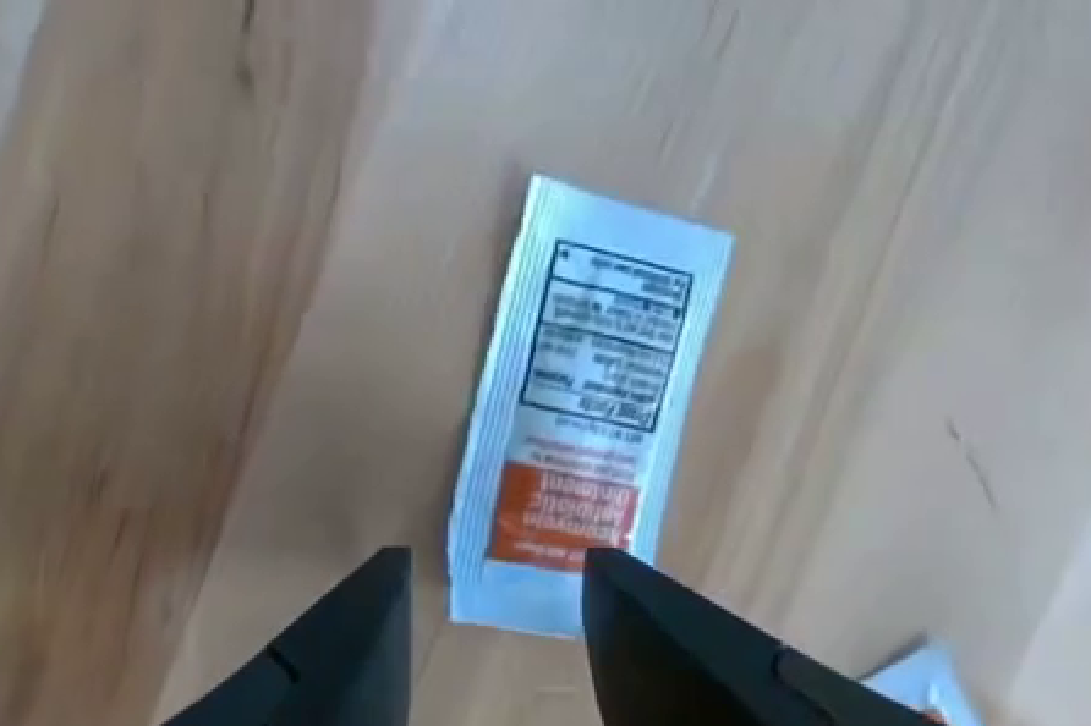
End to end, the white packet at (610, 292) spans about 0.07m.
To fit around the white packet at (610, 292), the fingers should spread 0.03m.
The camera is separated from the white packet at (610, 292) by 0.12m.
